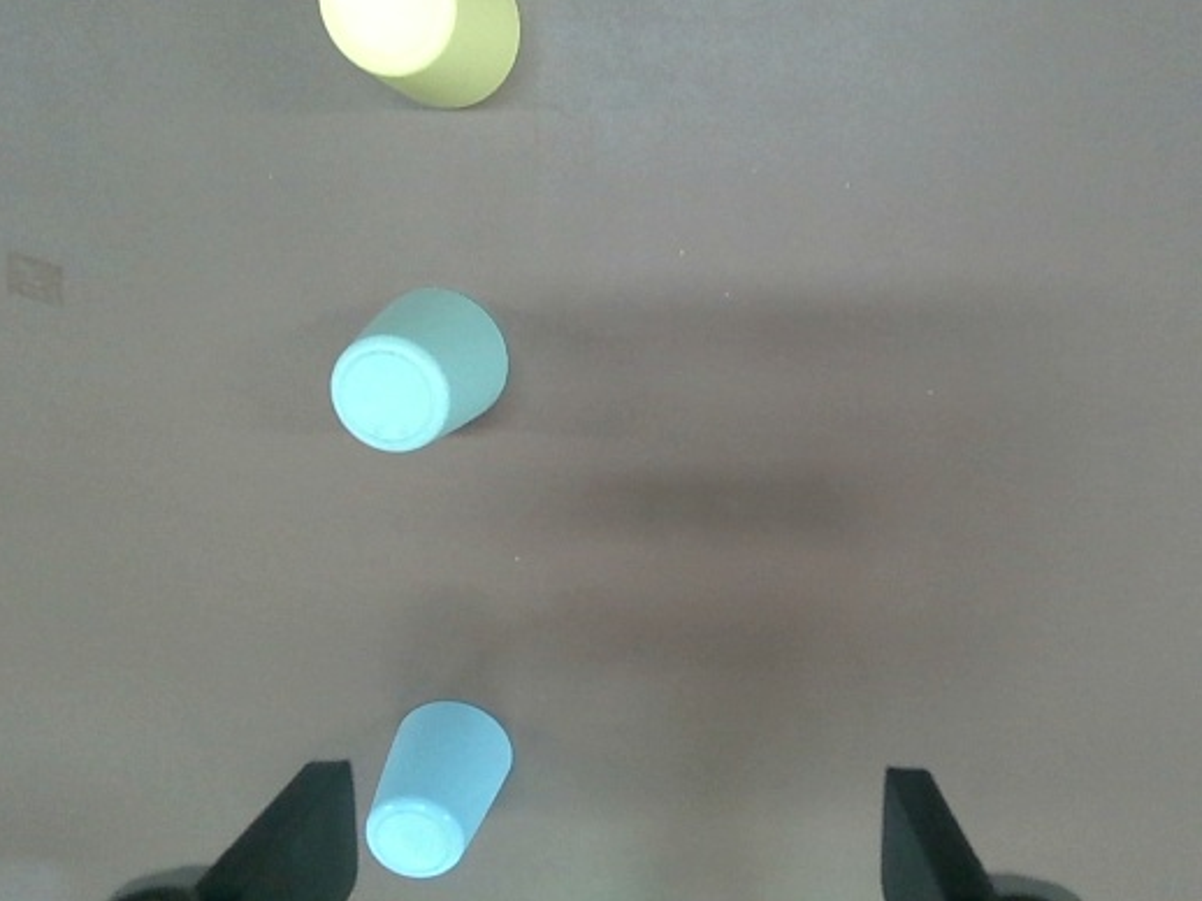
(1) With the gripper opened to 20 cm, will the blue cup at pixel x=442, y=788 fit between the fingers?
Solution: yes
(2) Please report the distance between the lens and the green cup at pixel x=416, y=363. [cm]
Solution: 40.8 cm
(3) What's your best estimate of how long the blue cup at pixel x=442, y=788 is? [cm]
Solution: 10.2 cm
